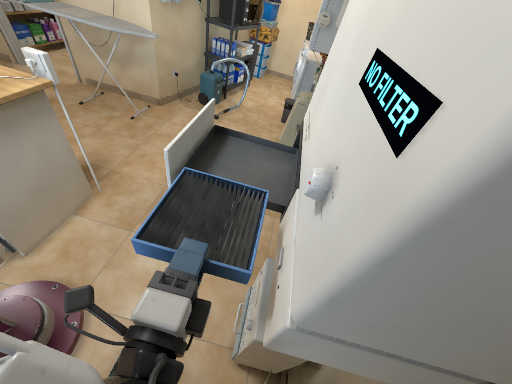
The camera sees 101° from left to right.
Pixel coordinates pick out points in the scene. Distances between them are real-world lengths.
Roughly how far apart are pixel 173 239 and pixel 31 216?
1511mm

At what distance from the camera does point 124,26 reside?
2009mm

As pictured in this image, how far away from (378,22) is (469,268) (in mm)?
255

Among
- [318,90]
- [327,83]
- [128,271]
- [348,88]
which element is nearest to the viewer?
[348,88]

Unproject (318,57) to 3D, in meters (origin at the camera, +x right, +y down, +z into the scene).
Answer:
(0.884, -1.902, 3.012)

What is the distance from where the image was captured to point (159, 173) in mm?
1996

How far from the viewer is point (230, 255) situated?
335 mm

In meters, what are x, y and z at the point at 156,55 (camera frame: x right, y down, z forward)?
(-1.148, -1.574, 2.457)

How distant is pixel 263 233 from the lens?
176.4 cm

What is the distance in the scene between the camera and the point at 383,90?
0.173 meters

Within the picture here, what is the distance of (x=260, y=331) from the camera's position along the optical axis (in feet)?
2.560

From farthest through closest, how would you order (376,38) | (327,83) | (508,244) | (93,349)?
1. (93,349)
2. (327,83)
3. (376,38)
4. (508,244)

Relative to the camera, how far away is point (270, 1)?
11.912 feet

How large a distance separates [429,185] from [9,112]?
1.591 meters

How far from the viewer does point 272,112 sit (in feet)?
11.266

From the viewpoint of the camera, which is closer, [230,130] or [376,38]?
[376,38]

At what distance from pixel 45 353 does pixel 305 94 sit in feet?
8.890

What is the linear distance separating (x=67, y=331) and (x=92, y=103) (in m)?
2.543

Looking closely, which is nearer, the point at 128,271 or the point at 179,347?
the point at 179,347

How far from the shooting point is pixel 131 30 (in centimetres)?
196.6

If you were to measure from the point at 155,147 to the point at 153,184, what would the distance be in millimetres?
557

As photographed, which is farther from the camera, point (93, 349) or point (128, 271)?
point (128, 271)

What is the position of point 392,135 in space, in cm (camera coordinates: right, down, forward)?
(9.1, -3.8, 14.2)
